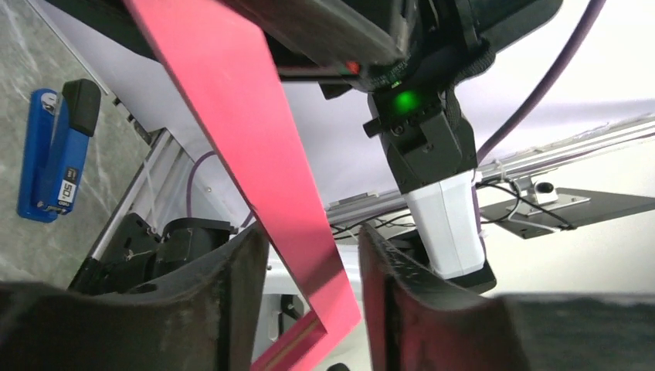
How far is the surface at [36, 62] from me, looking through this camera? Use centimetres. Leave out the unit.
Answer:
37.3
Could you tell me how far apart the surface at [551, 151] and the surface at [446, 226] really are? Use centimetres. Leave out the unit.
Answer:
48.1
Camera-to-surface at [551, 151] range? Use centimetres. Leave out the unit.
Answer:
63.6
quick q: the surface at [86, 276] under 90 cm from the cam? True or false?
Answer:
True.
